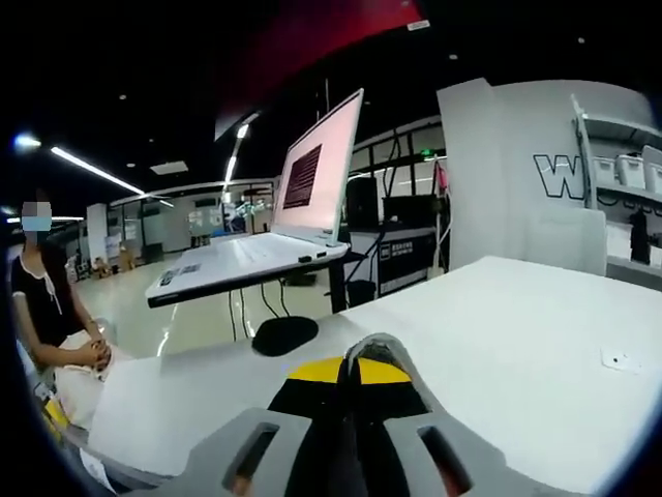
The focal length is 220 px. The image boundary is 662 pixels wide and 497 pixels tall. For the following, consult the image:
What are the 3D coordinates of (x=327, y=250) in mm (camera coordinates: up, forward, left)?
(10, 277, 21)

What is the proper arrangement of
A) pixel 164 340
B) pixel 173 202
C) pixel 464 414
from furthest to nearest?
pixel 173 202 → pixel 164 340 → pixel 464 414

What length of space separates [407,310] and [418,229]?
80.78 inches

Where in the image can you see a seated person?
[47, 311]

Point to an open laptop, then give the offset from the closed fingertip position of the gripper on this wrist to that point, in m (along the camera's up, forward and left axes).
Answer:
[279, 223], offset (0.138, 0.365, 0.161)

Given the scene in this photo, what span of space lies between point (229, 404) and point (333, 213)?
26.3 cm

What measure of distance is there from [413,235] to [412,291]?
1896mm

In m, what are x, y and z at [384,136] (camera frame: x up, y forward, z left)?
(2.419, 3.799, -0.797)

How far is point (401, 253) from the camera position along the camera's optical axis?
7.166ft

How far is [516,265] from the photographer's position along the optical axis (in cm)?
59.6

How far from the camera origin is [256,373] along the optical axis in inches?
8.77

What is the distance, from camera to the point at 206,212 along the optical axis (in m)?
4.568

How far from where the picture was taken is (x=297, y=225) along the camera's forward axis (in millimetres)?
390

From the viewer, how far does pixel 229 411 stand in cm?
15.5

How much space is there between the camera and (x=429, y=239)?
2.404m

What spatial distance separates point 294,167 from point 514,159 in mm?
2383

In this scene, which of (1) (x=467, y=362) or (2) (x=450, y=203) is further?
(2) (x=450, y=203)

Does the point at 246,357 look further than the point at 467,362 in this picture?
Yes

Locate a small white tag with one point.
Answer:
[619,359]

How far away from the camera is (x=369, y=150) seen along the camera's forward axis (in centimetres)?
419.4
